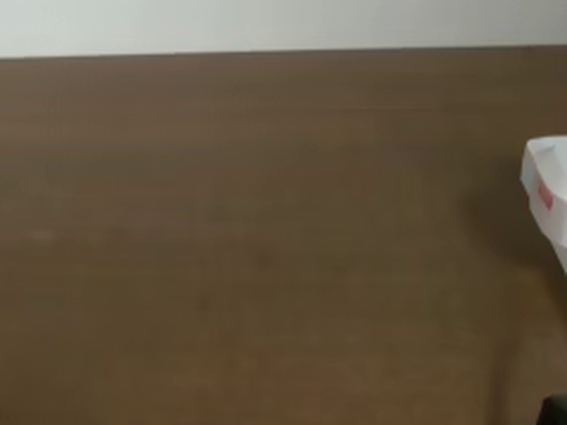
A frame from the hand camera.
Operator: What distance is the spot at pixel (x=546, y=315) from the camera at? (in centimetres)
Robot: 36.9cm
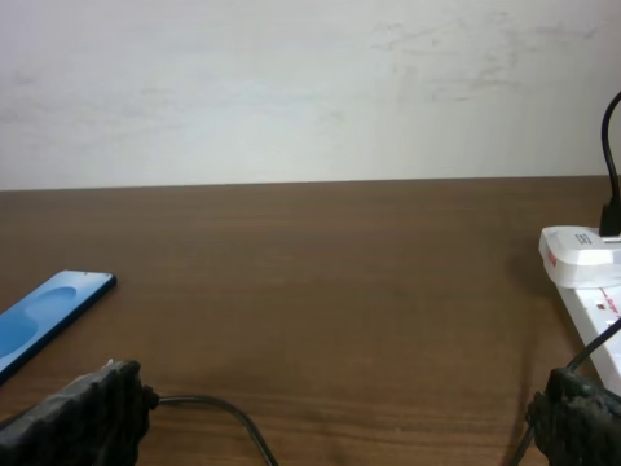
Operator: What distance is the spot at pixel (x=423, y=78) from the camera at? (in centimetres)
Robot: 54.0cm
